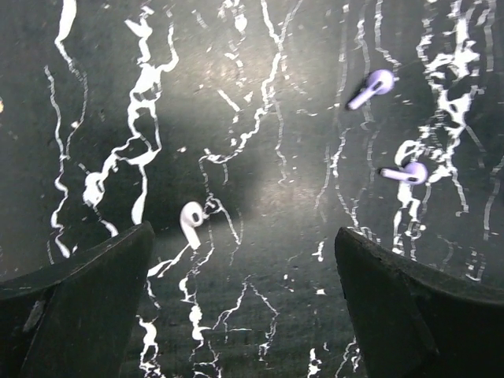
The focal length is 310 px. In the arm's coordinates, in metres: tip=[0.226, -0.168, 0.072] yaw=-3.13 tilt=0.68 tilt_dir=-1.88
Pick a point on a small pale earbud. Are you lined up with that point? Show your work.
Small pale earbud: at (191, 214)
Going straight down, the gripper lands at: (222, 199)
Gap right in the picture ~ -0.020 m
Gap up in the picture ~ -0.009 m
Picture right, in the arm's axes = (cos(yaw), sin(yaw)) = (cos(-3.13), sin(-3.13)) = (-1.000, -0.012)
Picture up, in the arm's axes = (-sin(yaw), cos(yaw)) = (0.012, -1.000)
Move = gap right * picture right + gap up * picture up = -0.020 * (-1.000, -0.012) + (-0.009) * (0.012, -1.000) = (0.020, 0.009) m
Goal = tip + move = (0.226, -0.168) + (0.020, 0.009) = (0.246, -0.159) m
Distance to move = sqrt(0.020**2 + 0.009**2) = 0.022 m
Lined up (within 0.02 m)? 0.022 >= 0.02, so no
